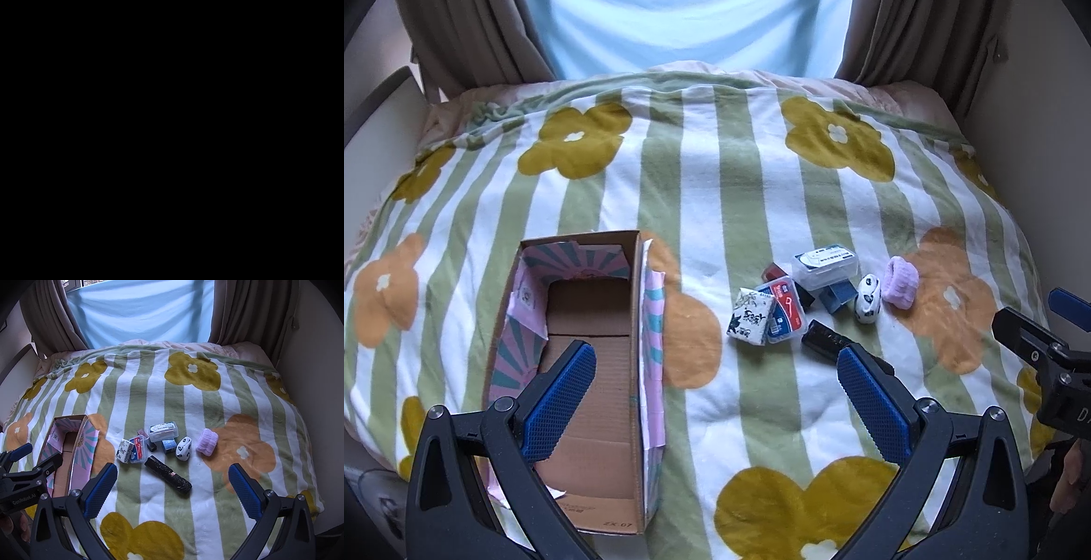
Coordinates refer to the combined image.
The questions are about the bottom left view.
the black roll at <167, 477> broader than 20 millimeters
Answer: yes
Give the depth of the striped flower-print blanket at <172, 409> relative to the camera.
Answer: The estimated depth of the striped flower-print blanket at <172, 409> from the camera is 0.464 meters.
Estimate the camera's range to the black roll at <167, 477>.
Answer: The depth of the black roll at <167, 477> is 0.342 meters.
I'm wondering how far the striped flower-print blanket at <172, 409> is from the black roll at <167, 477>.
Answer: The direct distance between the black roll at <167, 477> and the striped flower-print blanket at <172, 409> works out to 0.235 meters.
